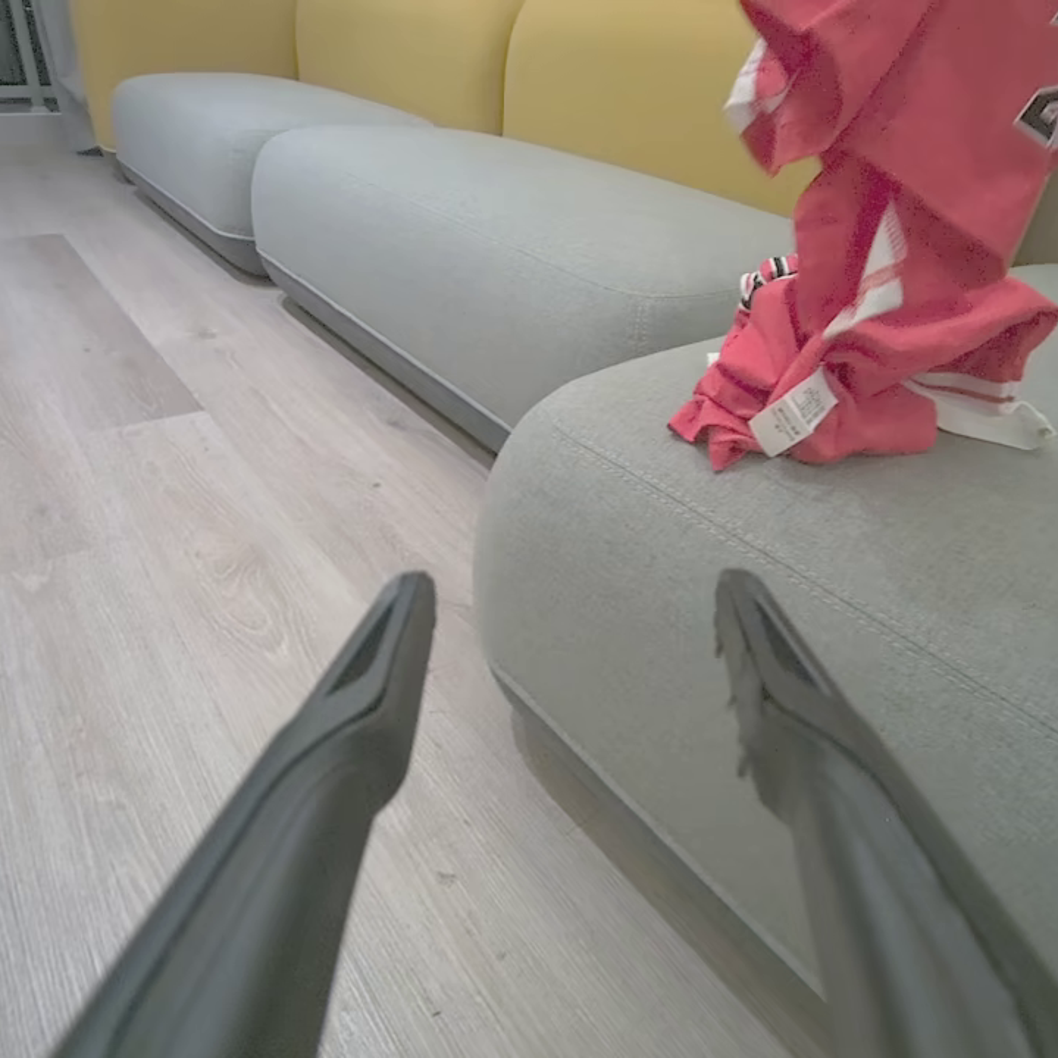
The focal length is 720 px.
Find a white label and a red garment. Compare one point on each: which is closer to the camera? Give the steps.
White label: at (791, 416), depth ≈ 40.9 cm
Red garment: at (908, 90), depth ≈ 34.3 cm
Depths: 34.3 < 40.9
Answer: red garment
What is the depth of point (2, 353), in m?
1.263
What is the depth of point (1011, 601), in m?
0.364
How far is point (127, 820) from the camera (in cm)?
57.5
